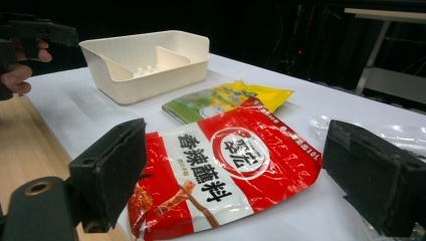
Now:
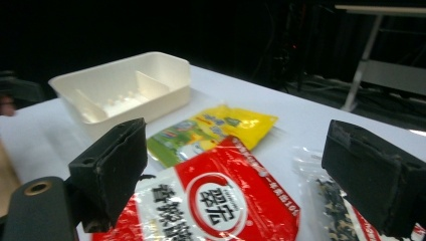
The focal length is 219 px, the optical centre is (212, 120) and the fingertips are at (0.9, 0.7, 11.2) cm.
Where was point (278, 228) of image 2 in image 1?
[299, 170]
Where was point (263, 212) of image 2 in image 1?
[285, 158]
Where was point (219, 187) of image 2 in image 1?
[242, 138]
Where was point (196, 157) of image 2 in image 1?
[218, 115]
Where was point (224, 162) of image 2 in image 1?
[246, 119]
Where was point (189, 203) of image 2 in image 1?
[213, 150]
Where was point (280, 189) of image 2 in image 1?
[301, 140]
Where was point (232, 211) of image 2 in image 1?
[255, 157]
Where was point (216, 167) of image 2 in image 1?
[238, 123]
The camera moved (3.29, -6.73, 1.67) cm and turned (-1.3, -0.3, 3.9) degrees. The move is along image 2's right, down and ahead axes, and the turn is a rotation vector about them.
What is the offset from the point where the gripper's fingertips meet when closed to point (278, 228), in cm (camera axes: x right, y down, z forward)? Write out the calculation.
Match in image 1: (299, 170)
Lens distortion: small
Without the rotation = (299, 170) rotated by (1.3, 0.3, -3.9) degrees = (303, 159)
Shift in y = 159 − 228 = -69 px
Pixels from centre = 159 − 120 = 39 px
Depth = (focal length × move down − pixels from centre × move ahead) / shift = (219 × (-6.73) − 39 × 1.67) / (-69) = (-1473.87 − 65.13) / (-69) = -1539 / (-69) = 22.3 cm
Right of the camera ≈ 6.7 cm
Down from the camera ≈ 11.2 cm
Offset = (right, down, depth) − fingertips = (6.7, 11.2, 22.3) − (0.9, 0.7, 11.2) = (5.8, 10.5, 11.1) cm
Would closing now pinch that exact spot? no
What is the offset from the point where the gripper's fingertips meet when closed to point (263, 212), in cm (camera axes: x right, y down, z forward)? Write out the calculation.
Match in image 1: (285, 158)
Lens distortion: small
Without the rotation = (285, 158) rotated by (1.3, 0.3, -3.9) degrees = (288, 148)
Shift in y = 148 − 212 = -64 px
Pixels from centre = 148 − 120 = 28 px
Depth = (focal length × move down − pixels from centre × move ahead) / shift = (219 × (-6.73) − 28 × 1.67) / (-64) = (-1473.87 − 46.76) / (-64) = -1520.63 / (-64) = 23.8 cm
Right of the camera = (x − centre x) × depth / focal length = (263 − 212) × 23.8 / 219 = 5.5 cm
Down from the camera = (y − centre y) × depth / focal length = (212 − 120) × 23.8 / 219 = 10.0 cm
Offset = (right, down, depth) − fingertips = (5.5, 10.0, 23.8) − (0.9, 0.7, 11.2) = (4.6, 9.3, 12.6) cm
Would closing now pinch that exact spot? no
